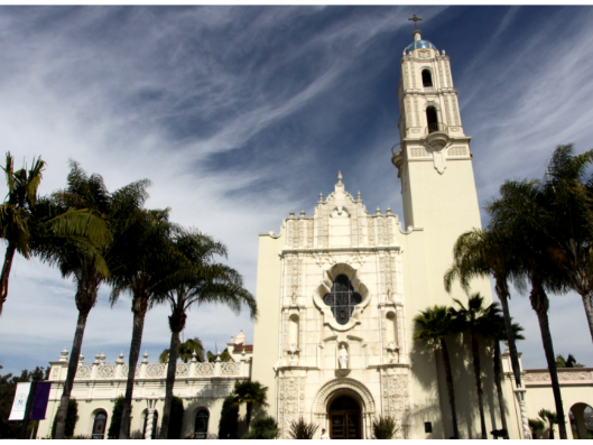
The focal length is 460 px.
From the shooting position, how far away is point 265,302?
78.9ft

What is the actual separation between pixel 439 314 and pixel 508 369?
4695 millimetres

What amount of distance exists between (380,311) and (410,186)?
27.5 feet

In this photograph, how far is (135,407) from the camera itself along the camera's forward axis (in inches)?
947

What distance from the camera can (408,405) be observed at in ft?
68.7

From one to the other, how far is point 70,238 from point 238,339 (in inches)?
1715

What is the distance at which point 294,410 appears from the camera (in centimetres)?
2137

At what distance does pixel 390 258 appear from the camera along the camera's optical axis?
24.1 metres

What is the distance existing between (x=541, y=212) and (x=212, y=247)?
13.1 metres

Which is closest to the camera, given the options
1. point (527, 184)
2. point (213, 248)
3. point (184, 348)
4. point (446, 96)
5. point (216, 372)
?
point (527, 184)

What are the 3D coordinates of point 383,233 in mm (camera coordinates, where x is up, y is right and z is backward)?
(-613, 4818, -25022)

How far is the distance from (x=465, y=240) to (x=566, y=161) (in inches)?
180

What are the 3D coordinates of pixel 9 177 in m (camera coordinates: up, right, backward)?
(1.06, -6.72, -11.48)

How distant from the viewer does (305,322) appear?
23.3 m

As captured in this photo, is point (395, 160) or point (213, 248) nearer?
point (213, 248)

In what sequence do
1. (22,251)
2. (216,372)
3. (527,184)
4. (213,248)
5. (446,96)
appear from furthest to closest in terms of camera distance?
(446,96)
(216,372)
(213,248)
(527,184)
(22,251)

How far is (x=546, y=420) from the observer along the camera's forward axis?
2299 cm

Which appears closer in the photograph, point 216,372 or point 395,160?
point 216,372

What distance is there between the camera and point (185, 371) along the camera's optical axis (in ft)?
80.3

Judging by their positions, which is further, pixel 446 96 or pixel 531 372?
pixel 446 96

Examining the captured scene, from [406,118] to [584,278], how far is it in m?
18.6

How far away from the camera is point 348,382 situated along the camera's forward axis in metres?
21.9

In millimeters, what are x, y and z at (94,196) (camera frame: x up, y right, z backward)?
(901, -7000, -16772)
